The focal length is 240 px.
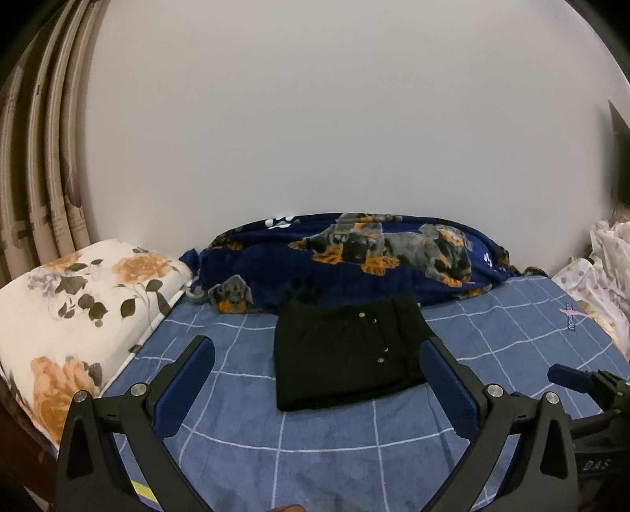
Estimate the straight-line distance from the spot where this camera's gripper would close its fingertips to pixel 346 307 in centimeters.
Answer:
32.8

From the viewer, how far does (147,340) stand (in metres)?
0.411

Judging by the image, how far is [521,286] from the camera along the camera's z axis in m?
0.529

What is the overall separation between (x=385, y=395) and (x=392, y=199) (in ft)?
1.547

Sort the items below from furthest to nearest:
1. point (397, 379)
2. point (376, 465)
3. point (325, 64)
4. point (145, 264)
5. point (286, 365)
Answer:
point (145, 264), point (325, 64), point (286, 365), point (397, 379), point (376, 465)

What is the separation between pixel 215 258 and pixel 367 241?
14.87 inches

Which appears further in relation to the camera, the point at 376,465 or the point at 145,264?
the point at 145,264

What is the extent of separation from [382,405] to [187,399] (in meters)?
0.298

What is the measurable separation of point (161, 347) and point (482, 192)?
0.905 meters

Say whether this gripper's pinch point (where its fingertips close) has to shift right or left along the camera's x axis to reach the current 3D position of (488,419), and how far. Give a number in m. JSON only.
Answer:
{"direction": "right", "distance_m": 0.052}

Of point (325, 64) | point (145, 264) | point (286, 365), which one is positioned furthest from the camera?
point (145, 264)

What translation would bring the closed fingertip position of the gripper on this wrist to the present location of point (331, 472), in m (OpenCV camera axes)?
(0.019, 0.206, 0.077)

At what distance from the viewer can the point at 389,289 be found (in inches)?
18.55

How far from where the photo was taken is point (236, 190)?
592mm

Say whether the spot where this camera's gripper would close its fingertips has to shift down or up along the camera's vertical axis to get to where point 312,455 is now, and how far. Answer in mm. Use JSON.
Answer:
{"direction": "down", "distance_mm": 196}

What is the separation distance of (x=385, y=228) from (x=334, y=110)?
12.64 inches

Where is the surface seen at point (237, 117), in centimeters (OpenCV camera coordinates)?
(-20.0, -38.1, 51.4)

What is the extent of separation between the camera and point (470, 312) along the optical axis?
462 millimetres

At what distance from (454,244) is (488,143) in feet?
1.184

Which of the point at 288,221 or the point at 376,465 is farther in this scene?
the point at 288,221

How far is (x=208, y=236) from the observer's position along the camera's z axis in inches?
25.24

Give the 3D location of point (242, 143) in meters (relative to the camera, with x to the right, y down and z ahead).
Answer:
(-0.187, -0.314, 0.543)

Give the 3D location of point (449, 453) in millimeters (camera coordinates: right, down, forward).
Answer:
(169, 236, 203)

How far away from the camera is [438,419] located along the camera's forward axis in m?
0.256

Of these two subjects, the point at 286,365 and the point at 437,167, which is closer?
the point at 286,365

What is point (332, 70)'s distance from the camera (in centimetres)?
46.1

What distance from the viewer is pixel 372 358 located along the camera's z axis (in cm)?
34.3
